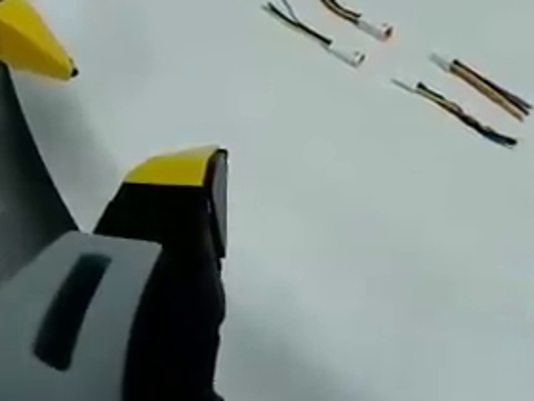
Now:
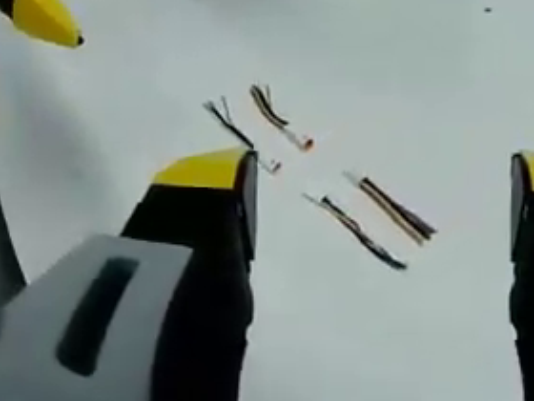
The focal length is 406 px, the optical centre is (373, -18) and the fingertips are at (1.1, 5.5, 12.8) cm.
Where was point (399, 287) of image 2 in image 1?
[506, 161]
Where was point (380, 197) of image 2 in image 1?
[474, 78]
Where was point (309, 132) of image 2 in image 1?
[387, 22]
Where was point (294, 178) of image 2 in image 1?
[380, 67]
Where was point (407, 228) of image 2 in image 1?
[506, 105]
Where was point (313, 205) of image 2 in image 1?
[406, 91]
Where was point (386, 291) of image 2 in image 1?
[491, 166]
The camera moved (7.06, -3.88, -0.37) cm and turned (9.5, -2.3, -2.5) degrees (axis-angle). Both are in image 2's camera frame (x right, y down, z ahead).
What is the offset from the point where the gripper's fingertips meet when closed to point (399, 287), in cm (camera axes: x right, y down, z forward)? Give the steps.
Same point in image 1: (506, 161)
Lens distortion: too large to triangulate
Depth by eye: about 19.7 cm
Right of the camera: about 1.6 cm
Down from the camera: about 18.8 cm
From the fingertips = (right, down, depth) - fingertips = (1.6, 18.8, 19.7) - (1.1, 5.5, 12.8) = (0.5, 13.3, 6.9) cm
Between the fingers? no
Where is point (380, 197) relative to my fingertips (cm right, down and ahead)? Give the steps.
Same point in image 1: (474, 78)
Lens distortion: significant, but it mostly cancels in the depth
Without the rotation = (474, 78) rotated by (-9.5, 2.3, 2.5) degrees = (492, 159)
Shift in x = 492 - 380 = 112 px
Pixels from centre = 492 - 373 = 119 px
Depth = (focal length * move right - pixels from centre * move ahead) / shift = (406 * 7.06 - 119 * (-0.37)) / 112 = (2866.36 - (-44.03)) / 112 = 2910.39 / 112 = 26.0 cm
Right of the camera: about 0.5 cm
Down from the camera: about 15.3 cm
From the fingertips = (right, down, depth) - fingertips = (0.5, 15.3, 26.0) - (1.1, 5.5, 12.8) = (-0.6, 9.8, 13.2) cm
Between the fingers? no
